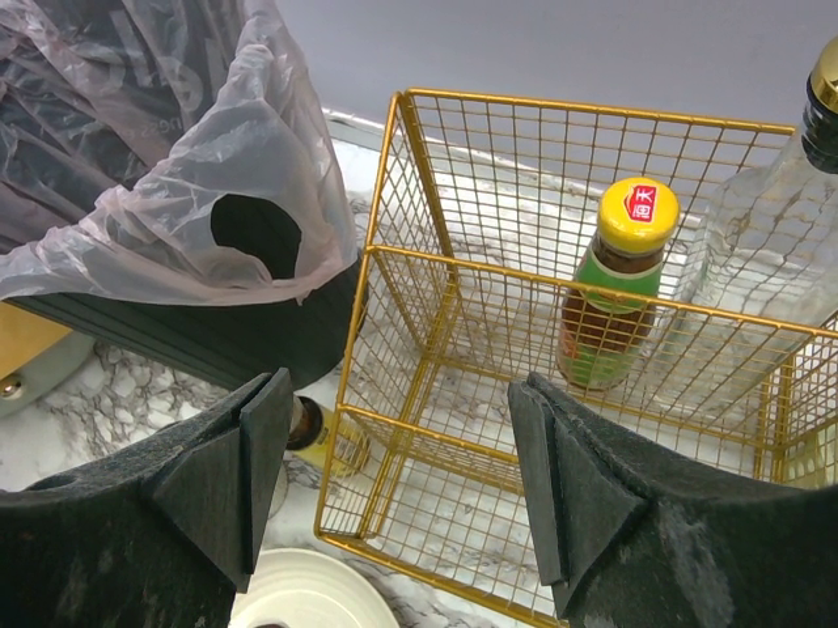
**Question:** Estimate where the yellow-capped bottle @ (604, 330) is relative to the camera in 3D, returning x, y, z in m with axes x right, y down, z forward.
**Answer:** [0.099, 0.007, 0.279]

